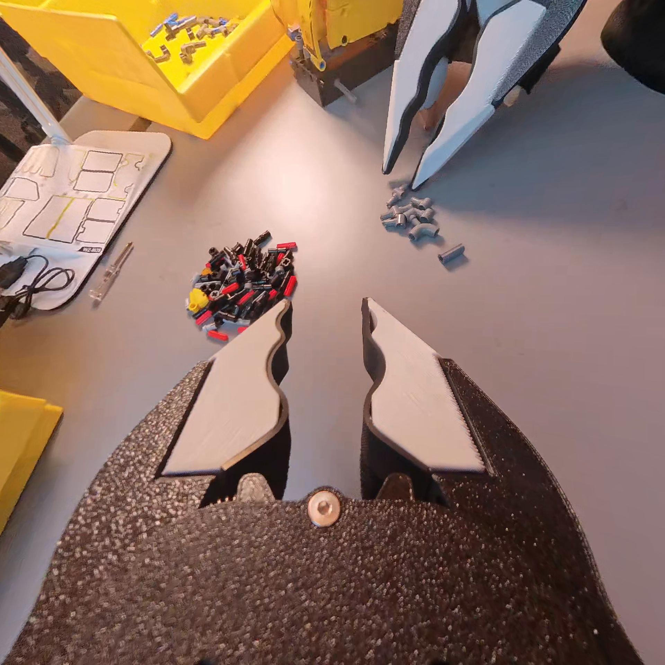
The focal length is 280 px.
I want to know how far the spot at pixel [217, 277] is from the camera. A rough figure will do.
~22 cm
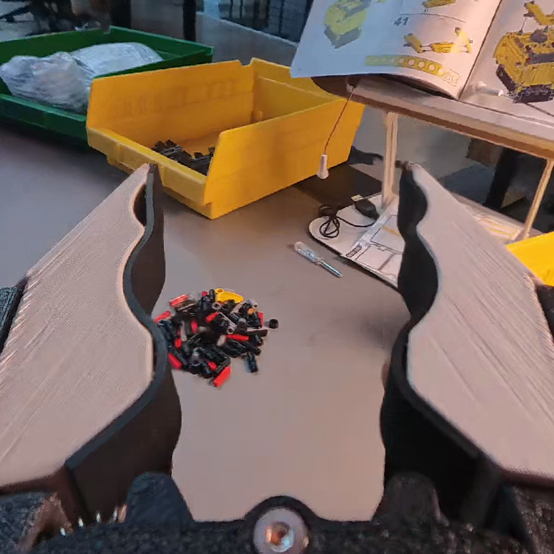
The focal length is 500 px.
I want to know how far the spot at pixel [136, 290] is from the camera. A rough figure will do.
~9 cm
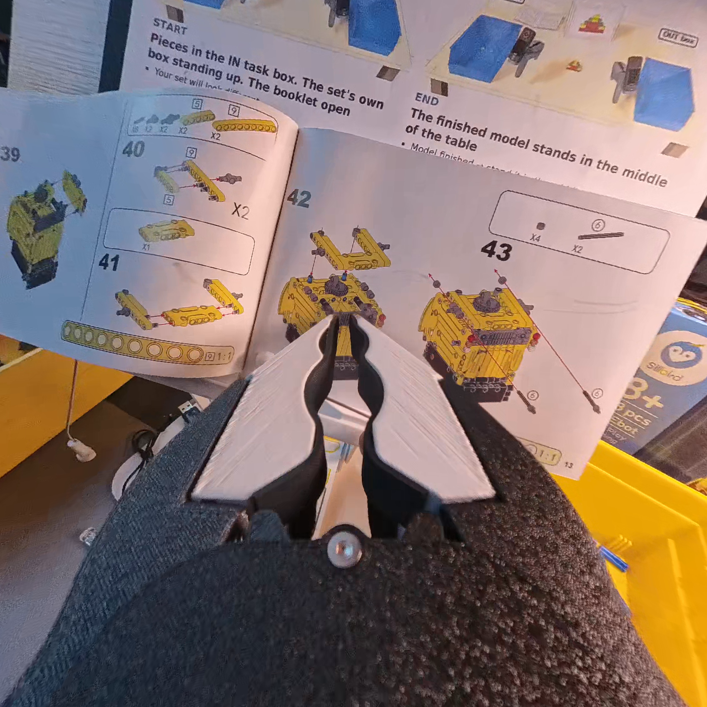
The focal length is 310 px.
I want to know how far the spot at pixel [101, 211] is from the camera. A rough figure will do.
~14 cm
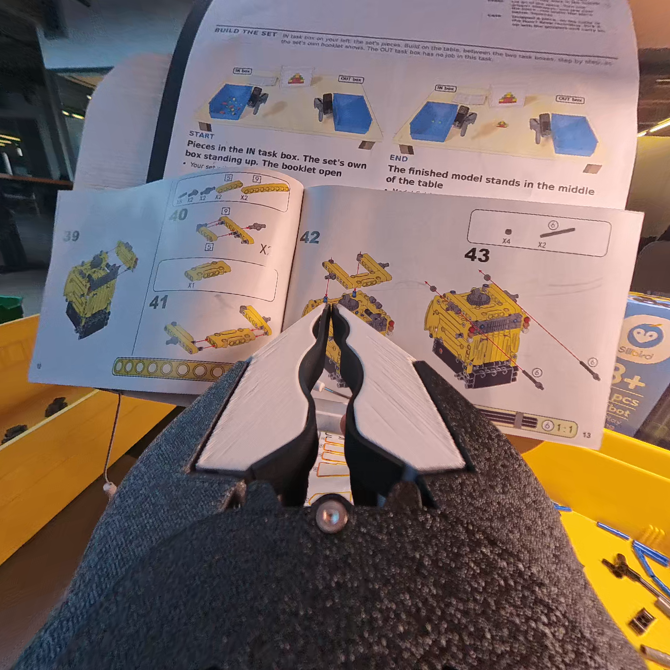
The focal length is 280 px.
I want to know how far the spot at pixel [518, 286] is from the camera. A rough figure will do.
~15 cm
